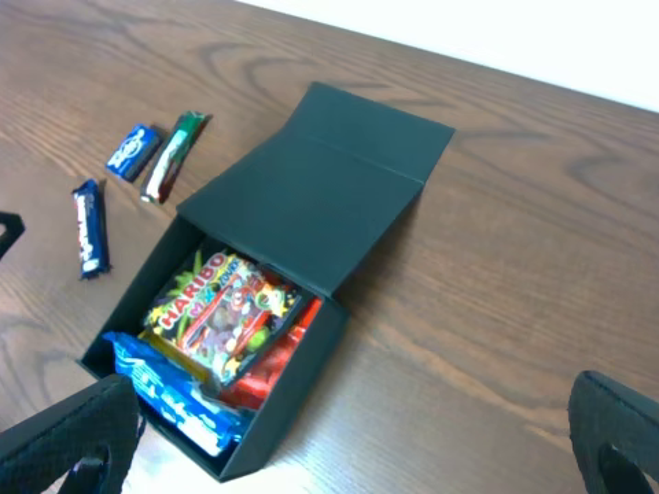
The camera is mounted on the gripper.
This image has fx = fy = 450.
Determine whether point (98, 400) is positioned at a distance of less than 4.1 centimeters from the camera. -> no
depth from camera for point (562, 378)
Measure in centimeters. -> 39.5 centimeters
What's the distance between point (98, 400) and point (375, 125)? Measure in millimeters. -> 493 millimeters
